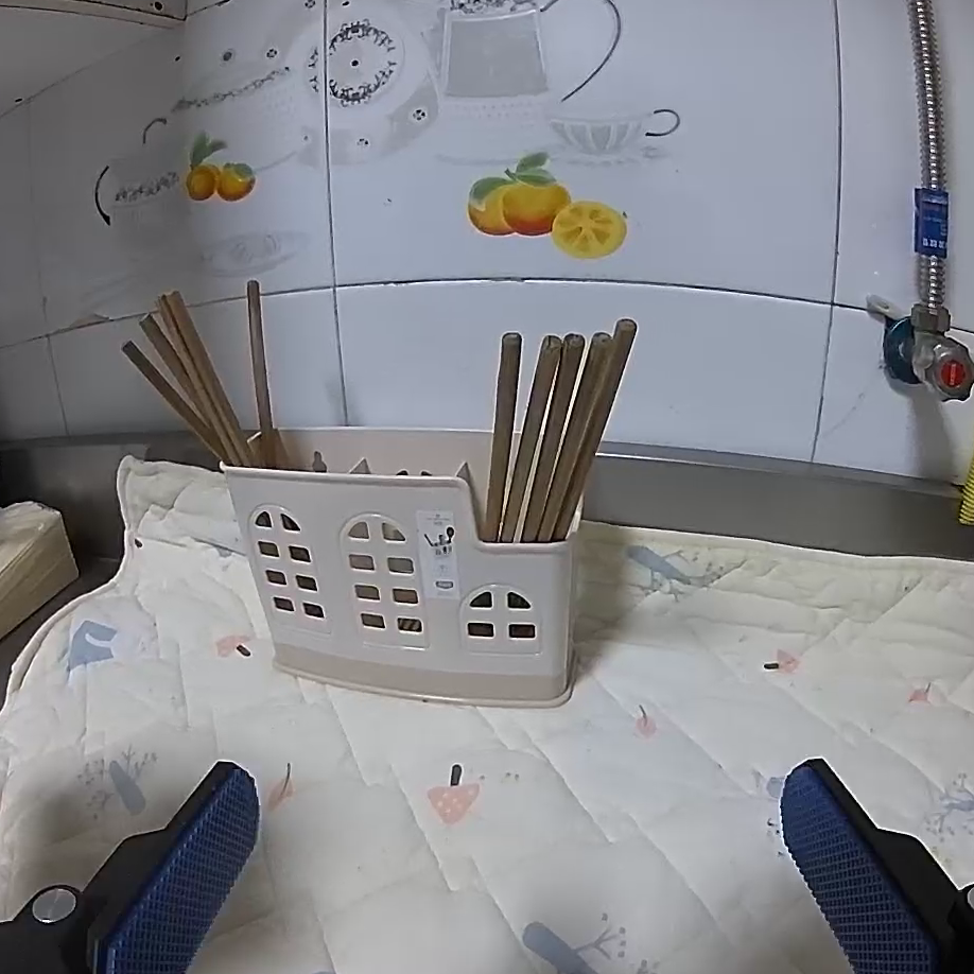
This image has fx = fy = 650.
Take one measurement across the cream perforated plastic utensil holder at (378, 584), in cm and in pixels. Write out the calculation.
Physical span ~ 15.3 cm
Edges: (394, 693), (400, 431)
Span in pixels = sqrt((400 - 394)**2 + (693 - 431)**2) = 262 px
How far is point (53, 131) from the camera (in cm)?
36.0
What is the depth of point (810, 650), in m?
0.40
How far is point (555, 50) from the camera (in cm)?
29.7
